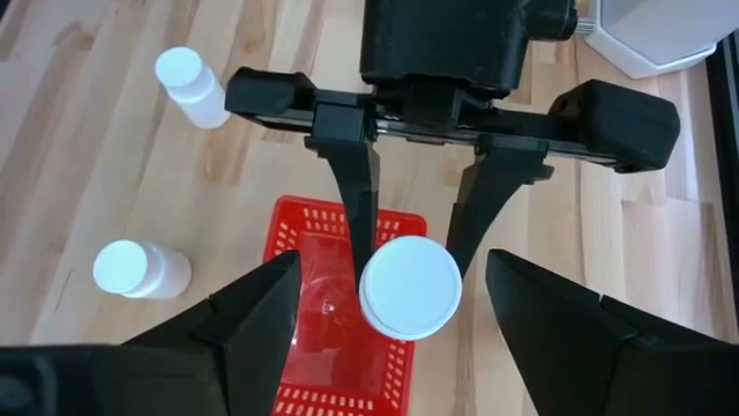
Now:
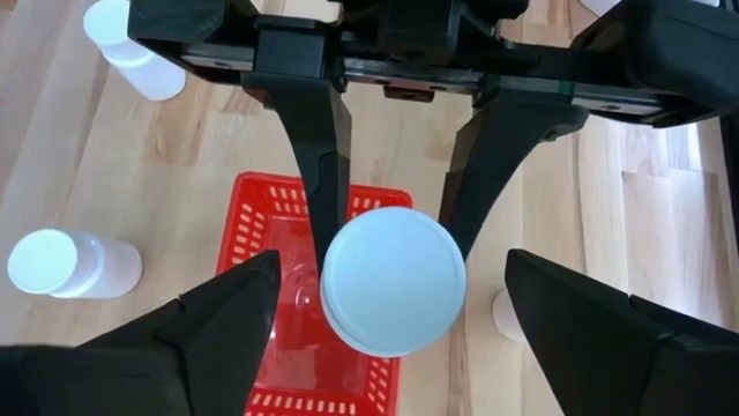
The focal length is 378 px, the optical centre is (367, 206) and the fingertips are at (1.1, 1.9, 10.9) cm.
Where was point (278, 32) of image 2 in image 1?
[330, 106]
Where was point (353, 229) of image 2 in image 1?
[384, 255]
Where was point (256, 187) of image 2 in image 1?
[292, 209]
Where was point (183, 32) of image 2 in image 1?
[266, 109]
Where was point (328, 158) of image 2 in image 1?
[365, 197]
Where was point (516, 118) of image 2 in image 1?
[503, 170]
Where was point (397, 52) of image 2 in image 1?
[416, 123]
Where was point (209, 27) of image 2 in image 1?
[283, 105]
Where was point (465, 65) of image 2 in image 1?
[467, 128]
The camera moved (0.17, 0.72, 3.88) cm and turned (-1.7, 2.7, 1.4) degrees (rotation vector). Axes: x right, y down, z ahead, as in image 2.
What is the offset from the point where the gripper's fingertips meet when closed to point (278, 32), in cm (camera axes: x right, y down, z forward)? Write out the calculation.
In image 1: (330, 106)
Lens distortion: small
With the camera's turn undone = (330, 106) rotated by (1.7, -2.7, -1.4) degrees = (309, 94)
Disparity in y = 94 - 32 = 62 px
Pixels from centre = 94 - 206 = -112 px
Depth = (focal length * move down - pixels from centre * move ahead) / disparity = (378 * 0.72 - (-112) * 3.88) / 62 = (272.16 - (-434.56)) / 62 = 706.72 / 62 = 11.4 cm
Right of the camera = (x - centre x) * depth / focal length = (278 - 367) * 11.4 / 378 = -2.7 cm
Down from the camera = (y - centre y) * depth / focal length = (32 - 206) * 11.4 / 378 = -5.2 cm
Offset = (right, down, depth) - fingertips = (-2.7, -5.2, 11.4) - (1.1, 1.9, 10.9) = (-3.8, -7.1, 0.5) cm
Between the fingers? no
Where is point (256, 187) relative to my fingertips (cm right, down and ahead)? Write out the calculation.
In image 1: (292, 209)
Lens distortion: small
With the camera's turn undone = (292, 209) rotated by (1.7, -2.7, -1.4) degrees = (273, 200)
Disparity in x = 273 - 256 = 17 px
Pixels from centre = 273 - 367 = -94 px
Depth = (focal length * move right - pixels from centre * move ahead) / disparity = (378 * 0.17 - (-94) * 3.88) / 17 = (64.26 - (-364.72)) / 17 = 428.98 / 17 = 25.2 cm
Right of the camera = (x - centre x) * depth / focal length = (256 - 367) * 25.2 / 378 = -7.4 cm
Down from the camera = (y - centre y) * depth / focal length = (187 - 206) * 25.2 / 378 = -1.3 cm
Offset = (right, down, depth) - fingertips = (-7.4, -1.3, 25.2) - (1.1, 1.9, 10.9) = (-8.5, -3.2, 14.3) cm
Between the fingers? no
